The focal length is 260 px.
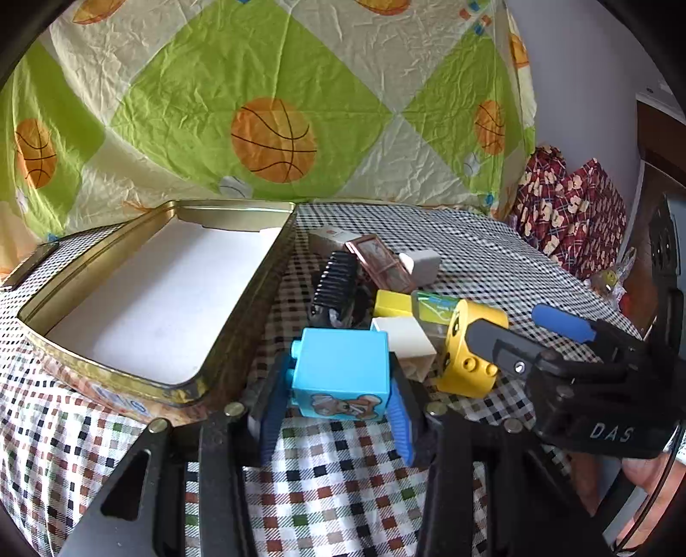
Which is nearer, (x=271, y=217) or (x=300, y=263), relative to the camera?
(x=300, y=263)

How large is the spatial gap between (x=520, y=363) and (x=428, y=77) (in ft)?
1.920

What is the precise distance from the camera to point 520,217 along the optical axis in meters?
0.669

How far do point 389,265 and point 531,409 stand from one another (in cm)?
18.0

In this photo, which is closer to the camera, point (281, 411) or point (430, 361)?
point (281, 411)

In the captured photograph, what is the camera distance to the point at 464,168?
1.781 feet

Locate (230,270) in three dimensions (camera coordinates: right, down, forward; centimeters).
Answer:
(-10.7, -2.3, 25.1)

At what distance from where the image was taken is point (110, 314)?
0.166 metres

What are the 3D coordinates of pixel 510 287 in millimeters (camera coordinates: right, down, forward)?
(241, -7, 302)

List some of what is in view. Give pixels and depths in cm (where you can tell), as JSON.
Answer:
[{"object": "open gold tin", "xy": [115, 372]}, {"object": "light blue toy block", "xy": [341, 372], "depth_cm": 9.9}]

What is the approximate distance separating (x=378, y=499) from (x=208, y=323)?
6.48 inches

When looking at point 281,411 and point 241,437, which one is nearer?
point 241,437

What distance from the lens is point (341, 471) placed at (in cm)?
10.8

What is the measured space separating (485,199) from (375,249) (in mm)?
560

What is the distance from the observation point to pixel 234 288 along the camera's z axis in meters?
0.226

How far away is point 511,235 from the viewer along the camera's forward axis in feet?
1.763

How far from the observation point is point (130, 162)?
12.40 inches

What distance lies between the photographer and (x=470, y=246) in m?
0.417
